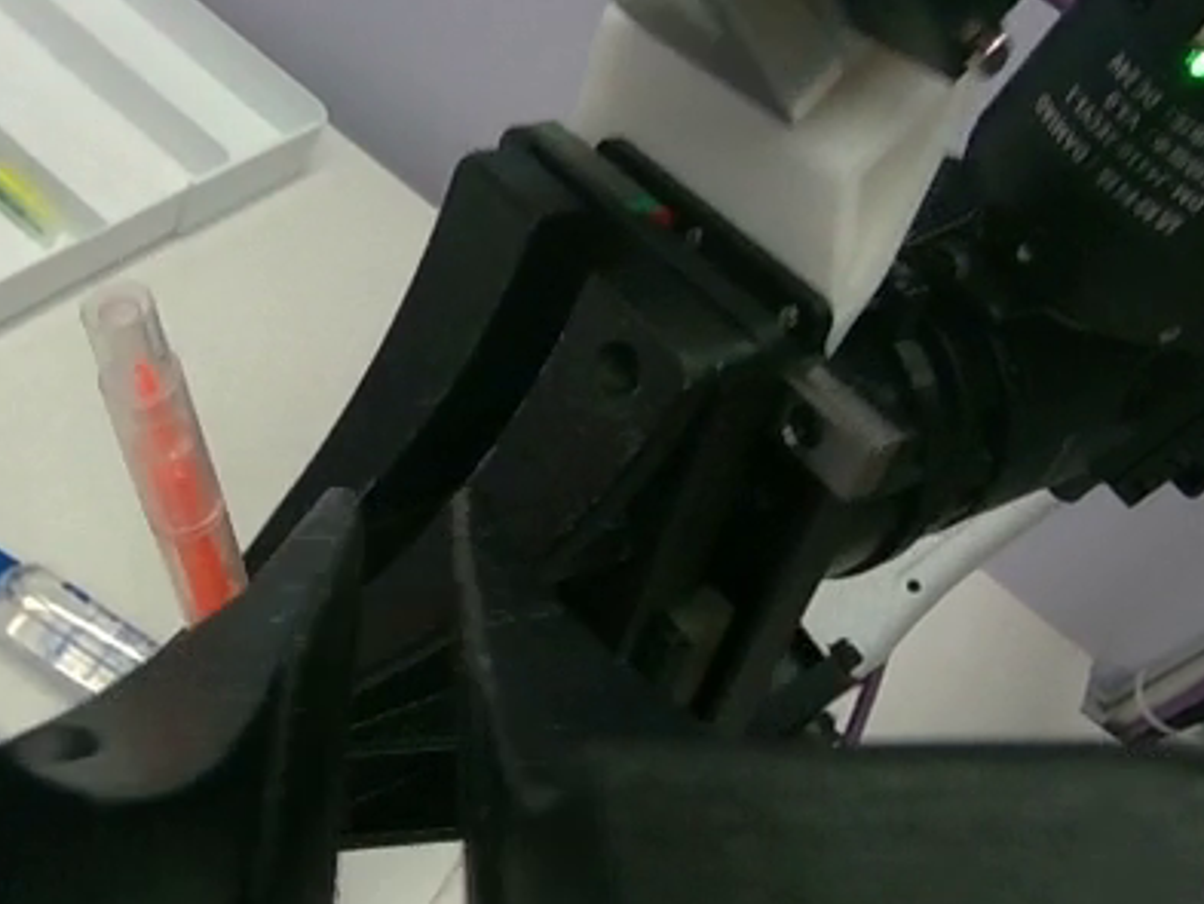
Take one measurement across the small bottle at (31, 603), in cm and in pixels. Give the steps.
Actual span ≈ 3.3 cm
Opposite edges: (8, 638), (53, 573)
Span in pixels = √((53 − 8)² + (638 − 573)²) = 79 px
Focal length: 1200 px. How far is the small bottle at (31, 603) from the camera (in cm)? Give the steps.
Depth = focal length × actual span / span in pixels = 1200 × 3.3 / 79 = 50.1 cm
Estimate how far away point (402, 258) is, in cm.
78.4
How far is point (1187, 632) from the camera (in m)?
0.742
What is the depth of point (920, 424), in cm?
19.9
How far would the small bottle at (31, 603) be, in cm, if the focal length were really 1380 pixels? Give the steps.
Depth = focal length × actual span / span in pixels = 1380 × 3.3 / 79 = 57.6 cm
